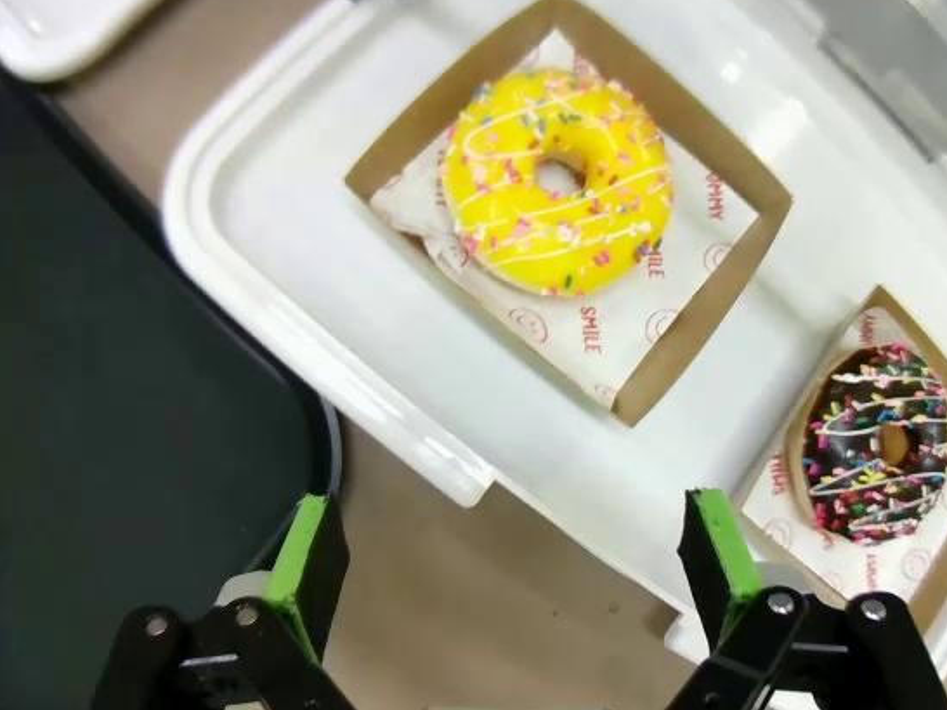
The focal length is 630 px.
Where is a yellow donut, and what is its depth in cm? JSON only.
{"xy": [550, 243], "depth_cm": 22.6}
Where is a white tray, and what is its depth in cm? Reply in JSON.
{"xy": [269, 230], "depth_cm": 23.3}
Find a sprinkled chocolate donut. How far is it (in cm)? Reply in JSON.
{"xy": [878, 438], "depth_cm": 24.7}
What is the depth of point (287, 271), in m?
0.232
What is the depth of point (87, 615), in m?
0.193
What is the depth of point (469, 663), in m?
0.232
